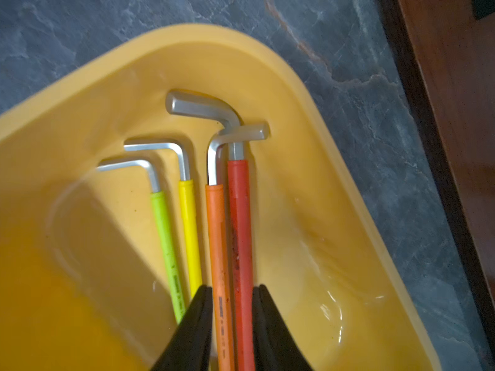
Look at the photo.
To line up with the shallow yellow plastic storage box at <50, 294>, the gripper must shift left.
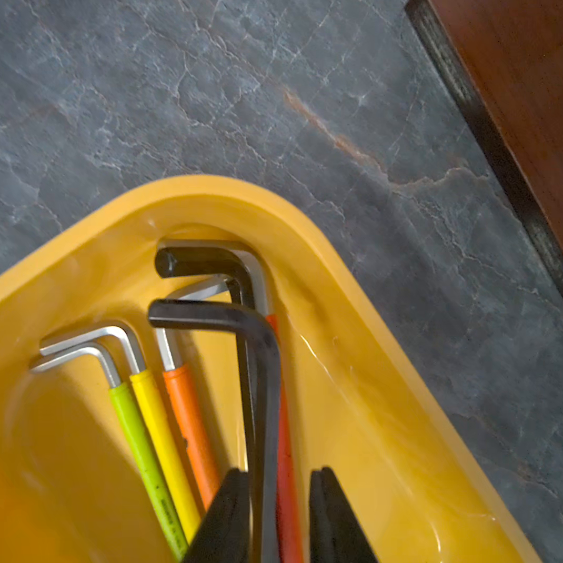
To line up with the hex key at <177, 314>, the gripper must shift left.
